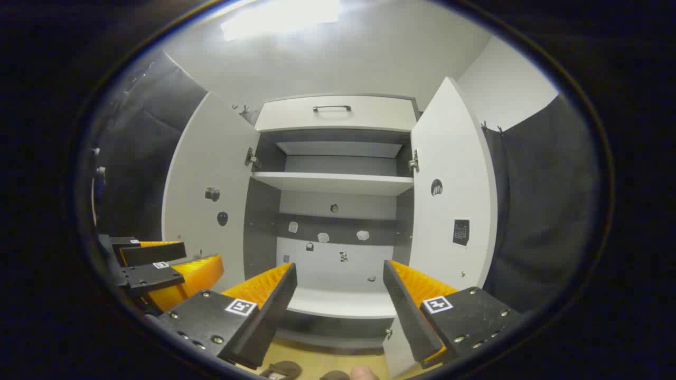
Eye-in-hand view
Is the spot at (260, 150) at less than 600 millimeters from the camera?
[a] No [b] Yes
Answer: [b] Yes
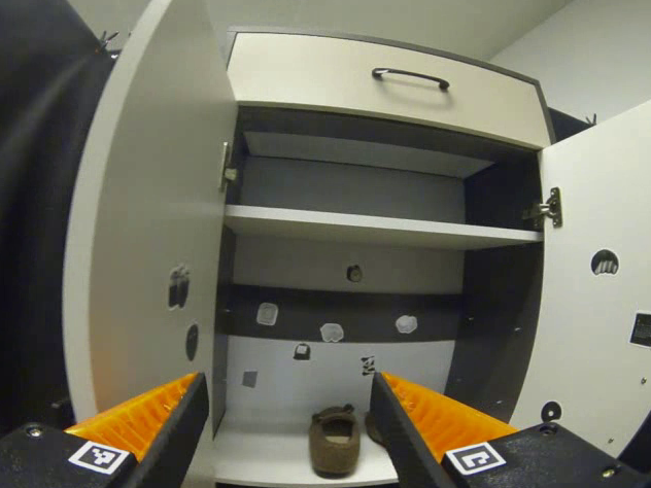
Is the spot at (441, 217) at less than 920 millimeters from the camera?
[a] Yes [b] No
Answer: [a] Yes
